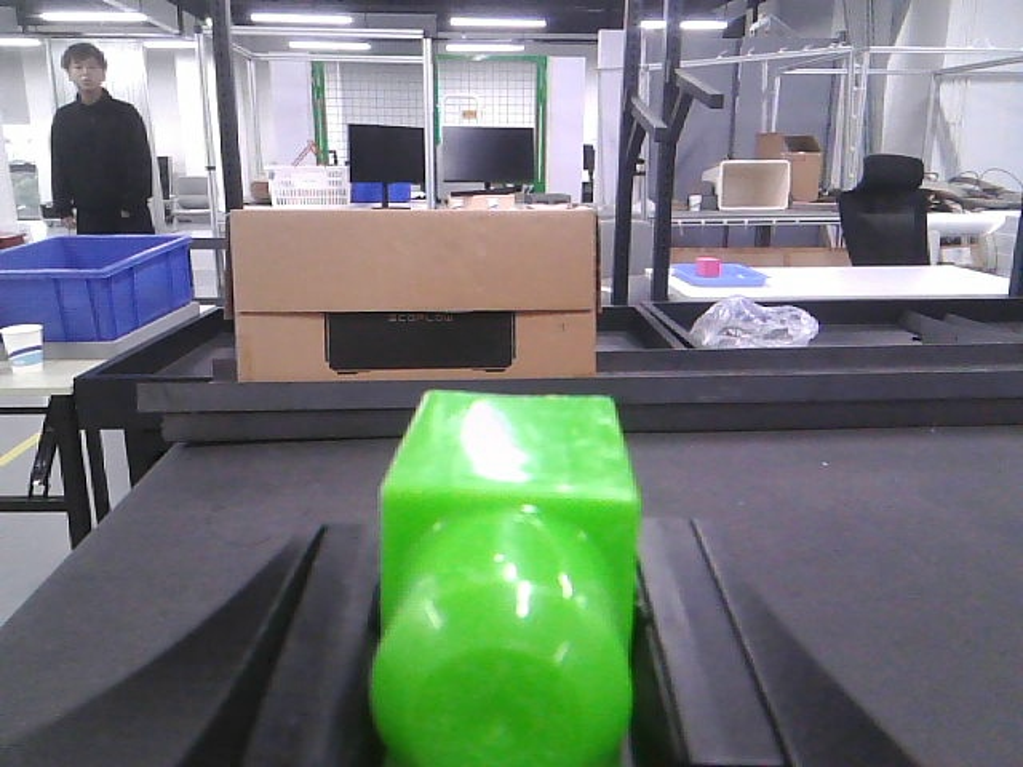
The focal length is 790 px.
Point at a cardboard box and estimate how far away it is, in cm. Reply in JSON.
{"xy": [413, 291], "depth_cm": 99.1}
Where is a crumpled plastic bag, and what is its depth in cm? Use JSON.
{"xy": [750, 321], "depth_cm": 176.1}
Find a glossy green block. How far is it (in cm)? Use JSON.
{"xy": [507, 470], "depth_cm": 9.7}
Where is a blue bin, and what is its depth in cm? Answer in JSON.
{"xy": [96, 282], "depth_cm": 150.2}
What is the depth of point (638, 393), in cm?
100.8
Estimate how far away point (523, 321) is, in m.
1.010
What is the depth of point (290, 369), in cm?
100.3
